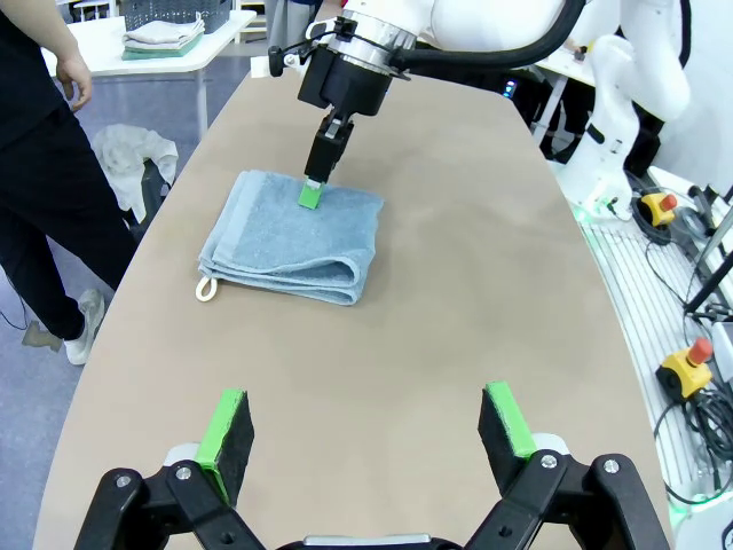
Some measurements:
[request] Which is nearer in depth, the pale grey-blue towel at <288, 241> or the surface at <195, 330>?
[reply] The surface at <195, 330>.
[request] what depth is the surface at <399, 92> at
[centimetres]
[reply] 79.9 cm.
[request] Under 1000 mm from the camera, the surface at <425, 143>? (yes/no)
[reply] Yes.
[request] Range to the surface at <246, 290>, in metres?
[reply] 0.418 m.
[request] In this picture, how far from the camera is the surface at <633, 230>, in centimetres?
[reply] 87.0 cm.
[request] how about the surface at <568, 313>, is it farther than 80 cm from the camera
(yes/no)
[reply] No.
